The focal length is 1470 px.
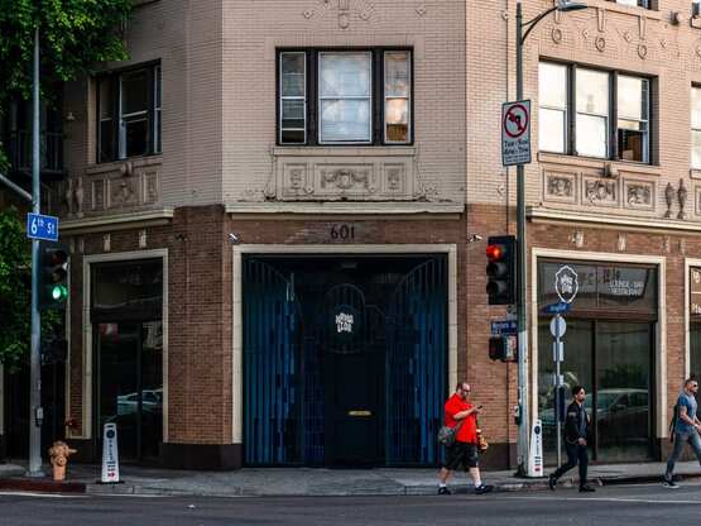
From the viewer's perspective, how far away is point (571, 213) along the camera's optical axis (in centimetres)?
2832

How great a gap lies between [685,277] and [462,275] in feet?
19.2

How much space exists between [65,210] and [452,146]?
27.6 feet

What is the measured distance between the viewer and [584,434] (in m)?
23.8

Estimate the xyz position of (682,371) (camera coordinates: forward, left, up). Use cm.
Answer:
(3027, -686, -223)

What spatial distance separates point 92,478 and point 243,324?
3.99m

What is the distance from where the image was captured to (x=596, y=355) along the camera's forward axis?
29150 mm

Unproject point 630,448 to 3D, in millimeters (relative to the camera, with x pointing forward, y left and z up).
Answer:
(29602, -5660, -3735)

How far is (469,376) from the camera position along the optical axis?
26950mm

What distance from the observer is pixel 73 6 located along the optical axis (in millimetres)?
26757

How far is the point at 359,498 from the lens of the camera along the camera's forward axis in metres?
22.5

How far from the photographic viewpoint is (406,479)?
2522 centimetres

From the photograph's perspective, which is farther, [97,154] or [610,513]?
[97,154]

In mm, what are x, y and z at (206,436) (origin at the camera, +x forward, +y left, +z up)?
(27222, 2672, -3223)

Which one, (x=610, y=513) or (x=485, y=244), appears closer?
(x=610, y=513)

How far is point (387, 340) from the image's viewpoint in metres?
27.3

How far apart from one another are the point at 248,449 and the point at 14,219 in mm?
6054

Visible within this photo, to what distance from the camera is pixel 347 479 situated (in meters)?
25.2

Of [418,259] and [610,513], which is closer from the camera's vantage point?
[610,513]

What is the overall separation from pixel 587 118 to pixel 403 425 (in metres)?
7.35

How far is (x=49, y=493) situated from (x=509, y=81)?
11344mm
